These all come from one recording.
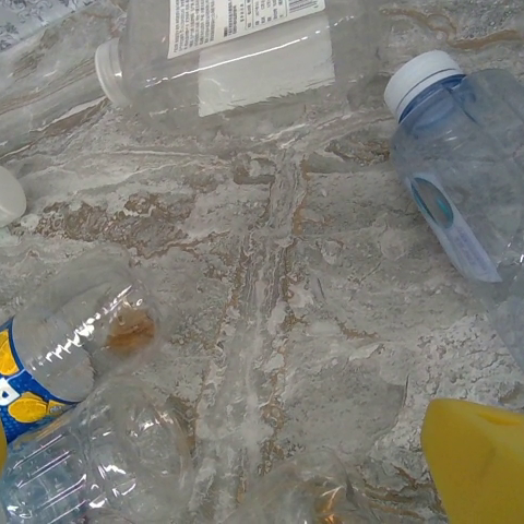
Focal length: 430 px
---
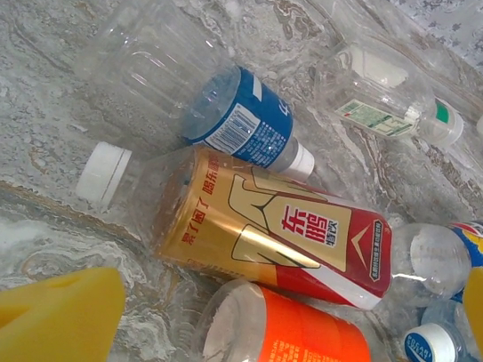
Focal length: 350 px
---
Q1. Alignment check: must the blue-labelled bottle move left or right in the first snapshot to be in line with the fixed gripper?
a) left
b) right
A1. b

